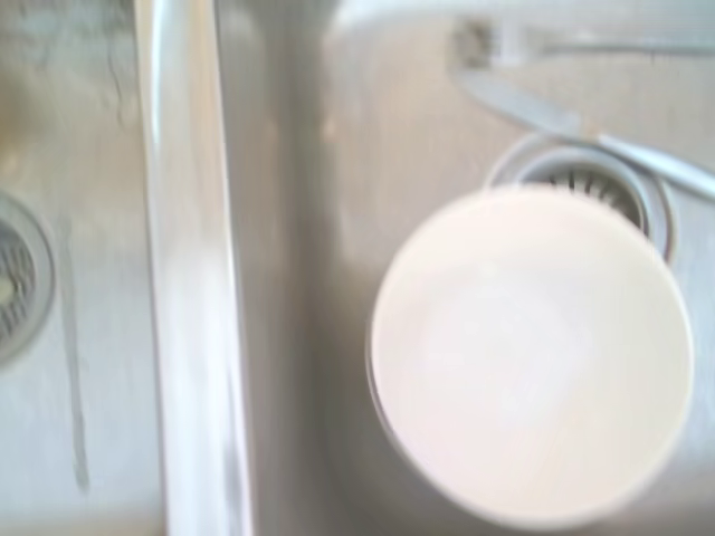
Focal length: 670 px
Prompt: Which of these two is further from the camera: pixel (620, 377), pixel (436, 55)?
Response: pixel (436, 55)

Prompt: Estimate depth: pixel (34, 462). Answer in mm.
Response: about 417 mm

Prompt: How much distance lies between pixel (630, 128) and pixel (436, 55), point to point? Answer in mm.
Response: about 133 mm

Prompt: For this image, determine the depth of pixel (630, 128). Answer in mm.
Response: about 432 mm

